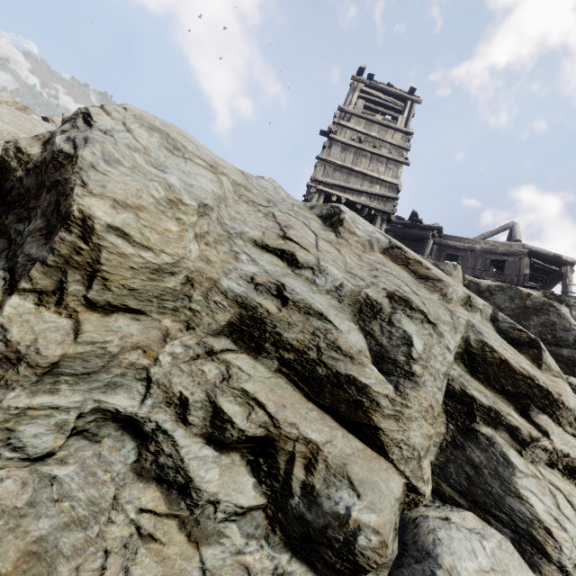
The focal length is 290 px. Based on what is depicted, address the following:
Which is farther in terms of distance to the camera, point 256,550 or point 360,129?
point 360,129

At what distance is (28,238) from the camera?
2215 millimetres

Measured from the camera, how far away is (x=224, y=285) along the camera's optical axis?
2750mm

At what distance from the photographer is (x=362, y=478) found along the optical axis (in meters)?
2.41

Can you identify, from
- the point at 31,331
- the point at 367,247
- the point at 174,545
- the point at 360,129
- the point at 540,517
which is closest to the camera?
the point at 31,331

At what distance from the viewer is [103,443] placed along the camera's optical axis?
2.17 metres

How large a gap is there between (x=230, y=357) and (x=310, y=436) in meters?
0.96

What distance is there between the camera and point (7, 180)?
8.86ft

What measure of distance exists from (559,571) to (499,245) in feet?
59.7

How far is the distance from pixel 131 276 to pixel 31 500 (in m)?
1.48

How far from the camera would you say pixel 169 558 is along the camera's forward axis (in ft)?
6.48

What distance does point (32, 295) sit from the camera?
195cm

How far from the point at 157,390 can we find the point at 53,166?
1.90 meters

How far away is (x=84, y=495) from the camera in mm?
1899

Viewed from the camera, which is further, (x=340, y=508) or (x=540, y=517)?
(x=540, y=517)

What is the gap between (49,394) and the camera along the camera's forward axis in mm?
1851

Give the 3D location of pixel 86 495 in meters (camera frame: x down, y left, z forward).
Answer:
(1.37, 1.33, 1.91)

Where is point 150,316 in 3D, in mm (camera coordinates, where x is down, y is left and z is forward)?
(240, 1163, 2441)

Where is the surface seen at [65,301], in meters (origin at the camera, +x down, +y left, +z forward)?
(0.10, 1.57, 2.04)

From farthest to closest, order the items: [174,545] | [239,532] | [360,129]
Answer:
[360,129], [239,532], [174,545]

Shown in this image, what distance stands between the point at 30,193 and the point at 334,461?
352 cm

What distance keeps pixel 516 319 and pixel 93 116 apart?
7638 mm

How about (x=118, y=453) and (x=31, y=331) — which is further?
(x=118, y=453)
